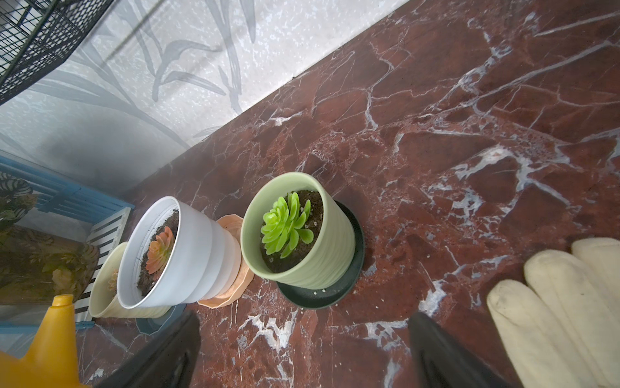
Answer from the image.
1. Question for the scene: gripper goes 40 mm ahead in its facing direction — is the pale sage ribbed pot near column 325, row 262 still beyond it? (yes/no)
yes
2. Is the gripper's aim off the pale sage ribbed pot near column 325, row 262 by no more than 38 mm? (yes/no)
no
3. Please estimate how far the succulent near column 283, row 229 lies ahead of the gripper tips along its pointing axis. (in millimeters) Reply in plain English.
118 mm from the fingertips.
